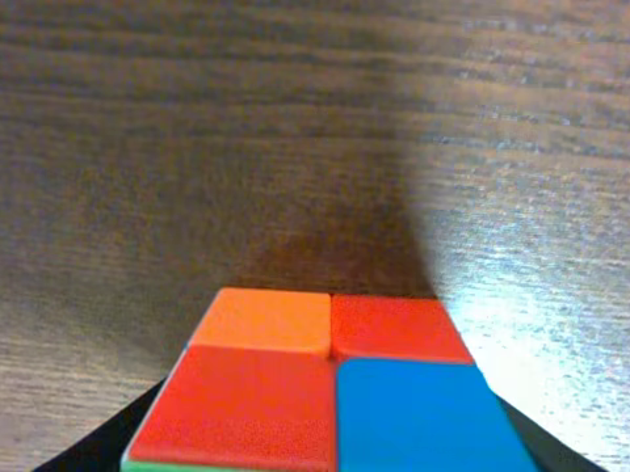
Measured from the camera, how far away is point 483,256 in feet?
0.301

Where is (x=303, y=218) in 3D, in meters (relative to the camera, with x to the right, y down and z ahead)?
(-0.002, -0.004, 0.091)

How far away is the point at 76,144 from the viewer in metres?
0.088

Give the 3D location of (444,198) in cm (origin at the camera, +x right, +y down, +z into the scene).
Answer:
(2.7, -0.8, 8.8)

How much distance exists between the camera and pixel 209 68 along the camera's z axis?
83 mm

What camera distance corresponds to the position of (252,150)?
0.285ft

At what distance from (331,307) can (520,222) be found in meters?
0.044

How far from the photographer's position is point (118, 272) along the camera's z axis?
0.096 m

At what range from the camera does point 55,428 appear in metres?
0.109

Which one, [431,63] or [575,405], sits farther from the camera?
[575,405]

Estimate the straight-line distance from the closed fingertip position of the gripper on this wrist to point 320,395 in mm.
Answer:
36

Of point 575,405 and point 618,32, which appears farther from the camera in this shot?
point 575,405

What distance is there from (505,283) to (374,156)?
0.041m

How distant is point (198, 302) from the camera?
97mm

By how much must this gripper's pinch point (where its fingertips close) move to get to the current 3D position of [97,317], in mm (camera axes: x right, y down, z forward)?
(-52, -15, 5)

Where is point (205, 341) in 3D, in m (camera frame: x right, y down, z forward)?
(-0.018, 0.018, 0.072)

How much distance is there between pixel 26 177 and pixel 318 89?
0.064 meters

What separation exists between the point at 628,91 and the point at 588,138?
11mm

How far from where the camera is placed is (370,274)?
0.308ft

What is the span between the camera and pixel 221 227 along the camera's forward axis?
0.092m

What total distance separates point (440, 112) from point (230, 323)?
0.057 meters

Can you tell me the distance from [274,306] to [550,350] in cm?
6.5

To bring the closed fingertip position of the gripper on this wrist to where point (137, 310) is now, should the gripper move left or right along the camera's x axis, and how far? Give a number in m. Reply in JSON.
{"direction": "left", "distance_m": 0.043}
